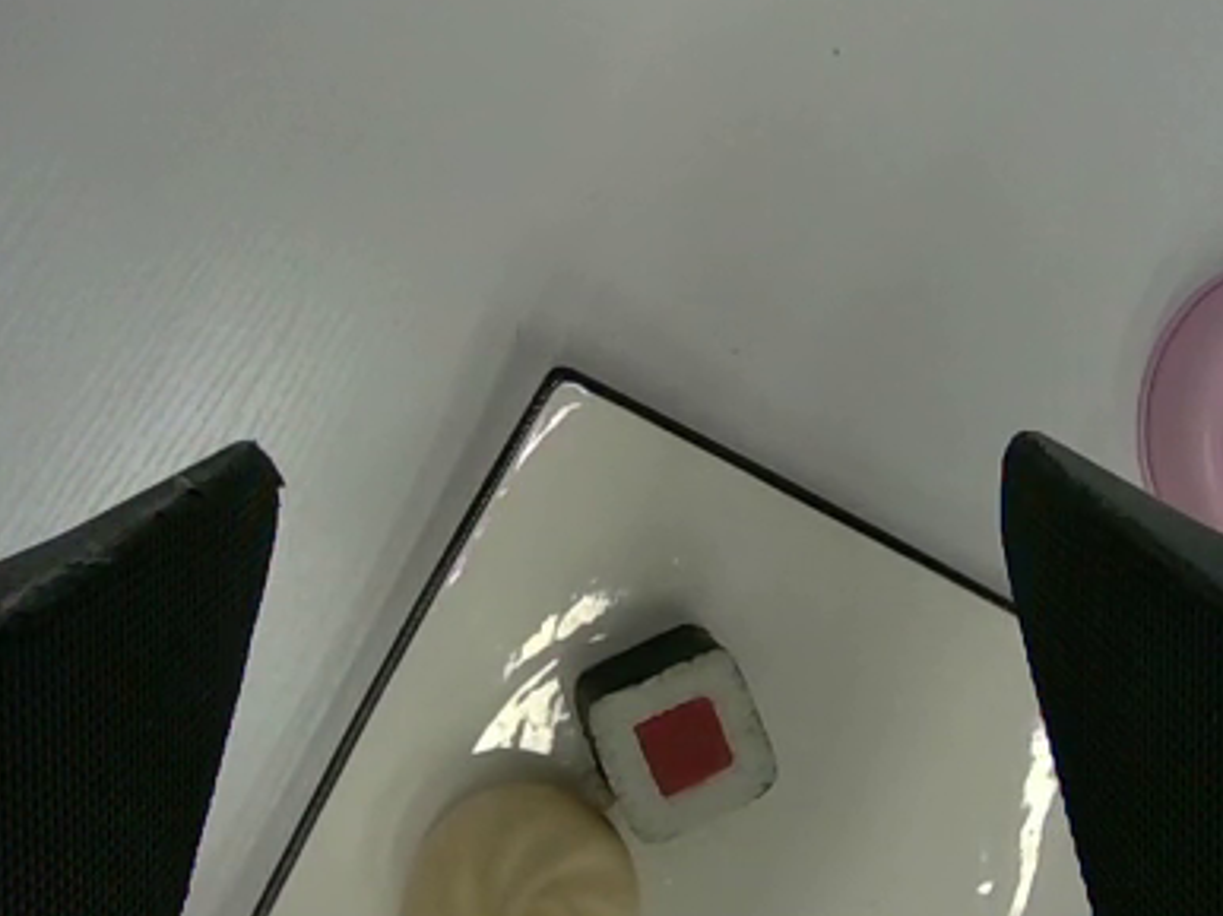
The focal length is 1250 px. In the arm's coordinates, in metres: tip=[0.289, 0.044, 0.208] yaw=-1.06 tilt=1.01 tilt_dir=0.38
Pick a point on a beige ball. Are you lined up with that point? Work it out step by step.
Beige ball: at (527, 898)
Spot straight below the gripper: (494, 462)
Gap right in the image: about 0.007 m
Gap up in the image: about -0.102 m
Image right, in the arm's axes = (cos(yaw), sin(yaw)) = (cos(-1.06), sin(-1.06)) = (0.489, -0.872)
Image up, in the arm's axes = (-sin(yaw), cos(yaw)) = (0.872, 0.489)
Move = gap right * image right + gap up * image up = 0.007 * (0.489, -0.872) + (-0.102) * (0.872, 0.489) = (-0.086, -0.056) m
New position = tip + move = (0.289, 0.044) + (-0.086, -0.056) = (0.203, -0.012) m
Distance to move = sqrt((-0.086)^2 + (-0.056)^2) = 0.103 m
Lined up (within 0.02 m)? 0.103 >= 0.02, so no
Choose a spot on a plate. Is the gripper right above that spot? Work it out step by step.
Plate: at (885, 908)
Spot straight below the gripper: (494, 462)
Gap right in the image: about 0.111 m
Gap up in the image: about -0.124 m
Image right, in the arm's axes = (cos(yaw), sin(yaw)) = (cos(-1.06), sin(-1.06)) = (0.489, -0.872)
Image up, in the arm's axes = (-sin(yaw), cos(yaw)) = (0.872, 0.489)
Move = gap right * image right + gap up * image up = 0.111 * (0.489, -0.872) + (-0.124) * (0.872, 0.489) = (-0.054, -0.157) m
New position = tip + move = (0.289, 0.044) + (-0.054, -0.157) = (0.235, -0.113) m
Distance to move = sqrt((-0.054)^2 + (-0.157)^2) = 0.166 m
Lined up (within 0.02 m)? 0.166 >= 0.02, so no
